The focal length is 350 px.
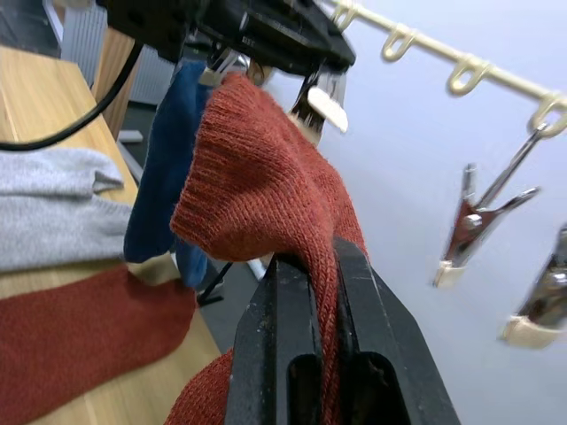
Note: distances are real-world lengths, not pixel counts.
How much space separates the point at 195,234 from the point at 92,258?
0.25 m

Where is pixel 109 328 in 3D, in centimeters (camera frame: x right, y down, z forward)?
(-13.0, 8.9, 25.5)

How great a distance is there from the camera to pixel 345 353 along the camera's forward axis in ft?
0.20

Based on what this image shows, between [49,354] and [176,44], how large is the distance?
21.1 cm

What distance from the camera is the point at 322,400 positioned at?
0.06 meters

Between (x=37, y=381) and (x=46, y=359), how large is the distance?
0.042 feet

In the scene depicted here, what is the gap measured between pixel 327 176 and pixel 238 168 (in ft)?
0.12

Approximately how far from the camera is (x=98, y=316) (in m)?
0.26

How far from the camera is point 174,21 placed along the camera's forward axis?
136 millimetres

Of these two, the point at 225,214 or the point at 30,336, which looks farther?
the point at 30,336

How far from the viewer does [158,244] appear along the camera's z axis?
0.898 ft

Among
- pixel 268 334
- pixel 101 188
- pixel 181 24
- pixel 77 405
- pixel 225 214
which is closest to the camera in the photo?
pixel 268 334

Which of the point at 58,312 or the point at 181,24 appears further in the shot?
the point at 58,312

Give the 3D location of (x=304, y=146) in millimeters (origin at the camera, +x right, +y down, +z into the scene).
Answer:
(7, -21, 117)

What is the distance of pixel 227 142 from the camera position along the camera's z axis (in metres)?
0.09

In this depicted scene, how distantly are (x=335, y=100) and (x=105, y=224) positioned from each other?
0.801 ft

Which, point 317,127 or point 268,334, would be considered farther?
point 317,127

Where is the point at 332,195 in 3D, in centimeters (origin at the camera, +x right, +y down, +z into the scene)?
(1.5, -0.4, 10.7)

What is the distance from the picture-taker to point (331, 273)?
0.07 m

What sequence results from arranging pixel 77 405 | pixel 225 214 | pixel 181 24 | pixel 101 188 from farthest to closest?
pixel 101 188 → pixel 77 405 → pixel 181 24 → pixel 225 214

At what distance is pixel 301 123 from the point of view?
0.17 m

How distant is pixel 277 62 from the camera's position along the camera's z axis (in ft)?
0.55

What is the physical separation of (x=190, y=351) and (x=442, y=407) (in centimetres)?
25.8
